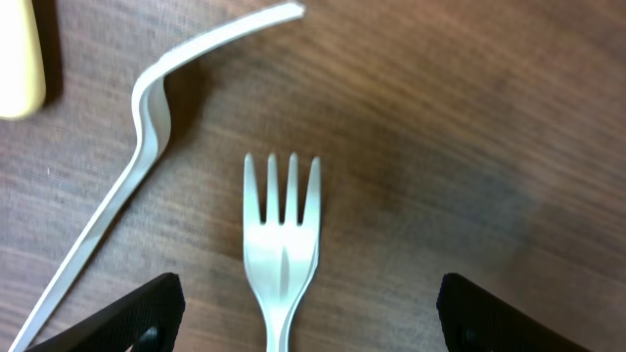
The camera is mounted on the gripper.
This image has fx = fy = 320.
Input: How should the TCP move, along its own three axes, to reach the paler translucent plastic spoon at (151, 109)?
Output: Move 4.8 cm left, 4.9 cm up and 2.3 cm forward.
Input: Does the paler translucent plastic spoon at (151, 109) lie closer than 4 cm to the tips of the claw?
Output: no
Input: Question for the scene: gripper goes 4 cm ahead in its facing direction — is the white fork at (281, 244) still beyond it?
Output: no
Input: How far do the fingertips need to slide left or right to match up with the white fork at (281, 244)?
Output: Should be 1.1 cm left.
